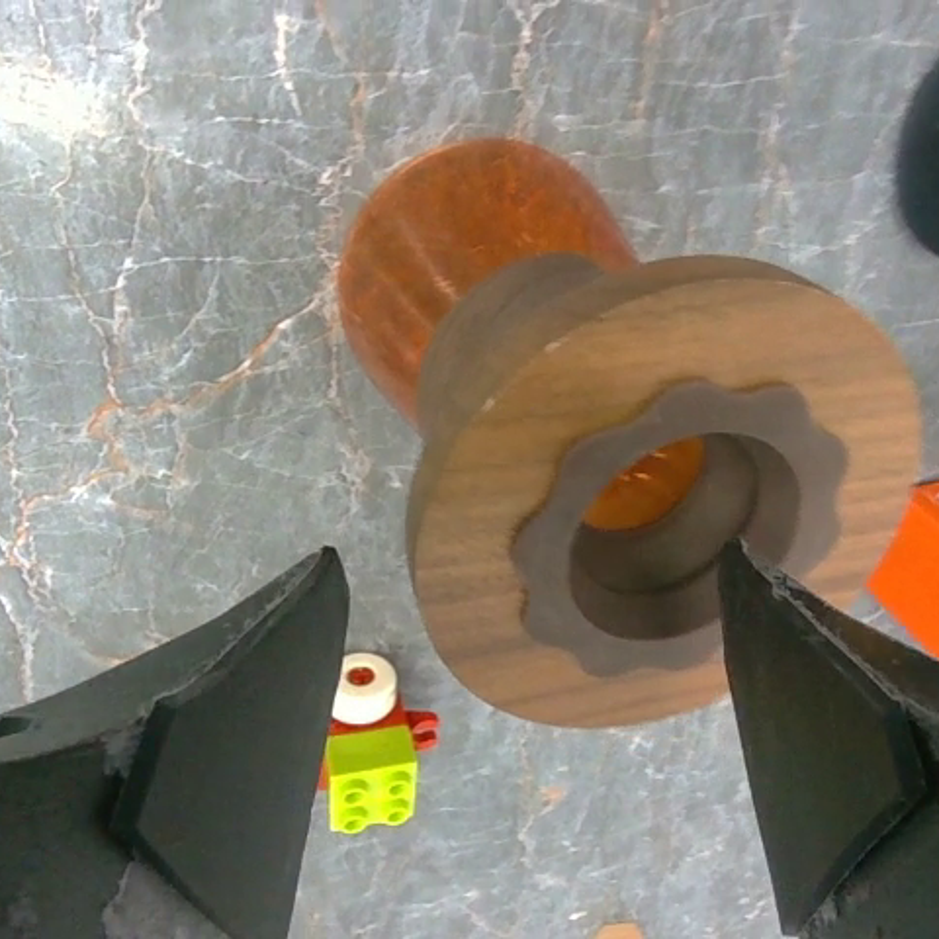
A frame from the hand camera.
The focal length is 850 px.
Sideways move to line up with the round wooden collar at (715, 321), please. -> Right 29 millimetres.
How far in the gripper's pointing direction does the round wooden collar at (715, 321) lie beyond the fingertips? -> 21 millimetres.
